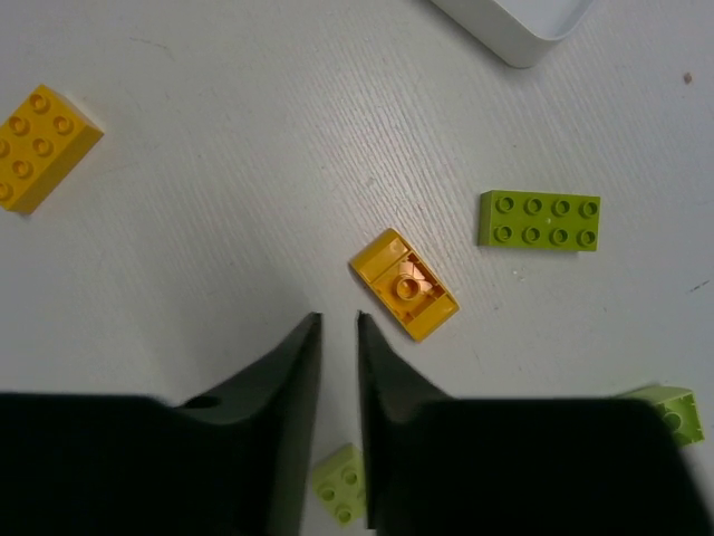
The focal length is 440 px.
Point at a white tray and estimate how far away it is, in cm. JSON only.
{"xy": [519, 28], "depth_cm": 22.4}
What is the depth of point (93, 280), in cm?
25.5
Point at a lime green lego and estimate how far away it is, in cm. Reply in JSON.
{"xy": [531, 220], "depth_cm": 24.4}
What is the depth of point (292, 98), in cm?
25.3
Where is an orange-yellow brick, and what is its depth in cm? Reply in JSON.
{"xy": [46, 136], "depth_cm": 23.1}
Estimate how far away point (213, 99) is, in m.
0.252
